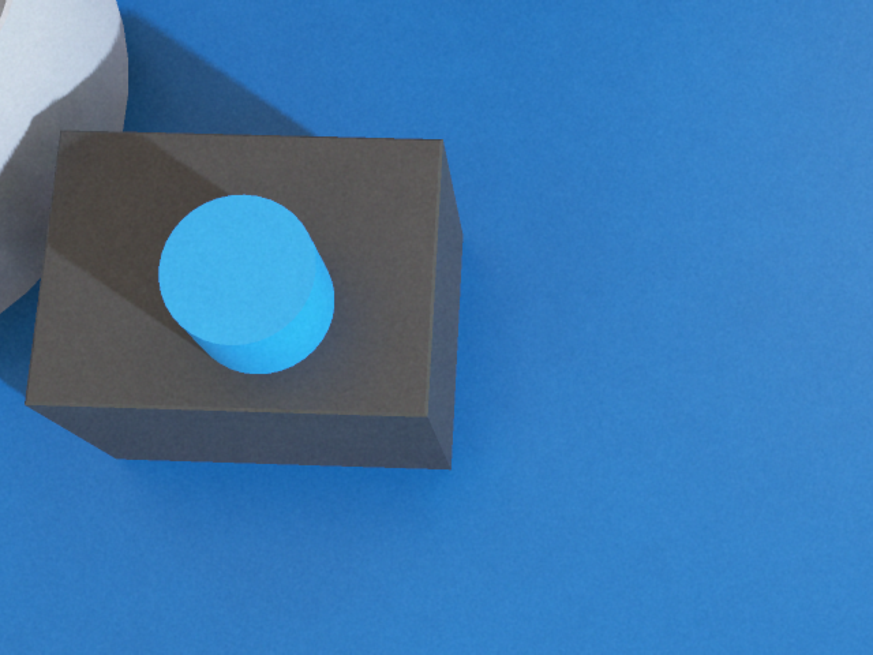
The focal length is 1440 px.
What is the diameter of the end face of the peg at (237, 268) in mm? 24 mm
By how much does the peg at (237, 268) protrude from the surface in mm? 19 mm
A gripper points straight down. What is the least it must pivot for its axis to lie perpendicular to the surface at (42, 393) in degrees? 0 deg
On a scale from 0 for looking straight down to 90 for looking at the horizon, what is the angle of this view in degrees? 16 deg
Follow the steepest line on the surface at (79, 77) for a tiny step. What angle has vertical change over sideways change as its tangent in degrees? 87 deg
